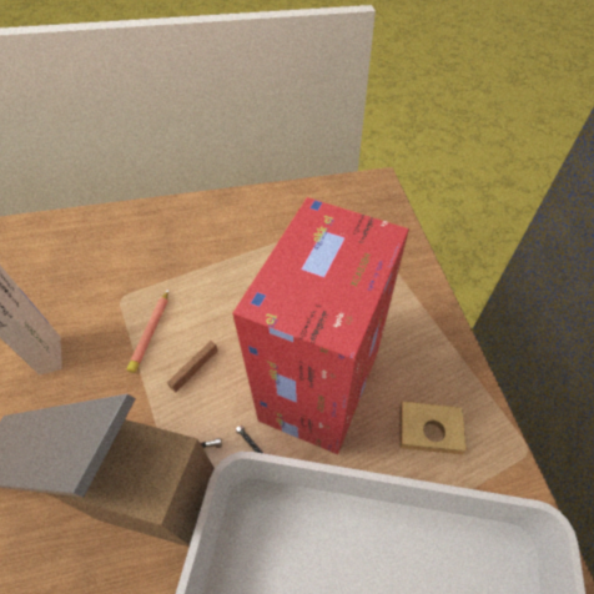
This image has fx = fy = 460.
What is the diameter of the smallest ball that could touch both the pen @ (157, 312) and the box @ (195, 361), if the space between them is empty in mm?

41 millimeters

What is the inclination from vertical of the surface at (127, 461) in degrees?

90 degrees

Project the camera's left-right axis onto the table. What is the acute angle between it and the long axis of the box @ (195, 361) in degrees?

51 degrees

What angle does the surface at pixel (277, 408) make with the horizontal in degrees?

90 degrees

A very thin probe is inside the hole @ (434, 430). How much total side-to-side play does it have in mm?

22 millimeters

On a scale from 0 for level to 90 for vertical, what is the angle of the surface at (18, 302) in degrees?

90 degrees

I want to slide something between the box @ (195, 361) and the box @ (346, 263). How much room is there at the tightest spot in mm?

76 millimeters

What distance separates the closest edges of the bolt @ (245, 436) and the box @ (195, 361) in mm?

77 millimeters

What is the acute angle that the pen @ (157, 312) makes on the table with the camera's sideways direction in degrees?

79 degrees

